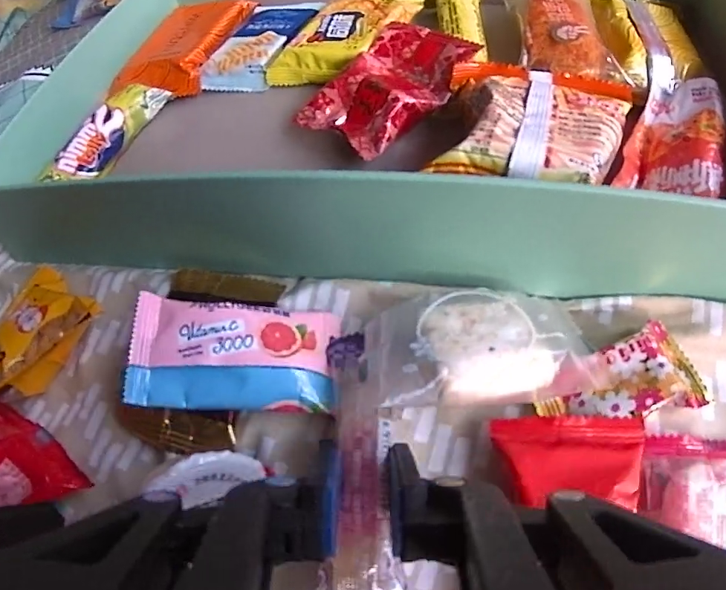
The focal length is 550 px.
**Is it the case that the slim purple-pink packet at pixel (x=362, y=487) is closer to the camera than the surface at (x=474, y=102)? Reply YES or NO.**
YES

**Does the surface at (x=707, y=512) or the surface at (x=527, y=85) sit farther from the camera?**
the surface at (x=527, y=85)

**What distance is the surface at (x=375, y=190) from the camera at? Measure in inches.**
6.6 inches

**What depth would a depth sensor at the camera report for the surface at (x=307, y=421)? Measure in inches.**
7.3 inches

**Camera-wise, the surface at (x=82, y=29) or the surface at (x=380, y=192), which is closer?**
the surface at (x=380, y=192)

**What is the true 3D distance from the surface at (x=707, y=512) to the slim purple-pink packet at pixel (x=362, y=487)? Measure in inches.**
4.1 inches

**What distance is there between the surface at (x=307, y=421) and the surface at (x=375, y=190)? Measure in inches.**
3.2 inches

